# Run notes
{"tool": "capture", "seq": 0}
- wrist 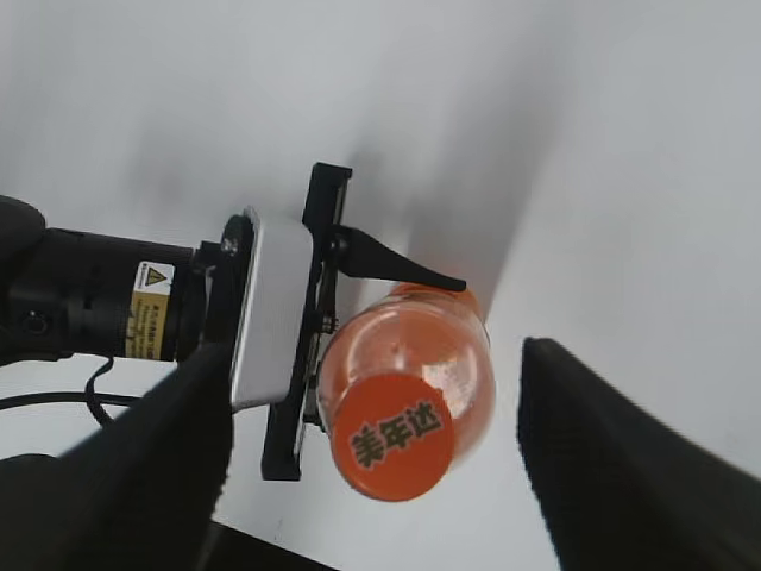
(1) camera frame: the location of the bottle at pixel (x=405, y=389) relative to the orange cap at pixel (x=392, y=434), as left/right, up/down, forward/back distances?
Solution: 3 millimeters to the right, then 10 millimeters up, then 2 millimeters forward
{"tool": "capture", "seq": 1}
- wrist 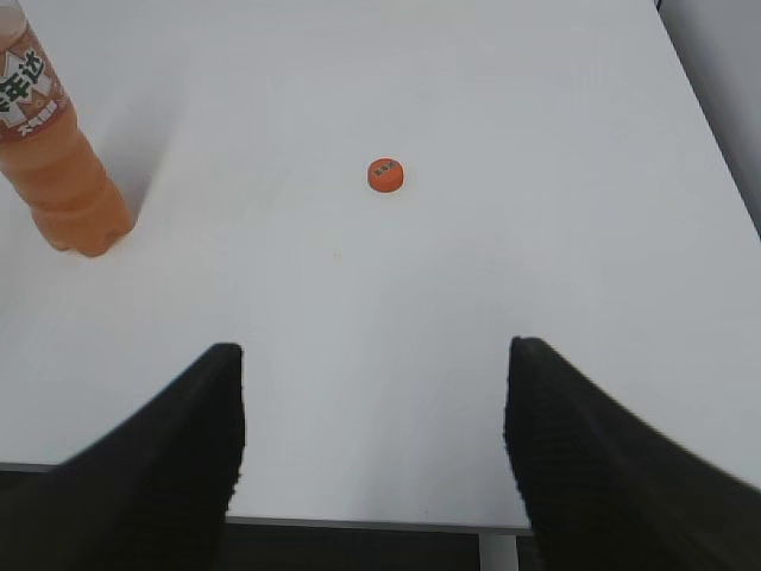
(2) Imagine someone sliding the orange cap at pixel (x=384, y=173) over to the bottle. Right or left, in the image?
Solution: left
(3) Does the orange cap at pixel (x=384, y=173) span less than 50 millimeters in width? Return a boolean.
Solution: true
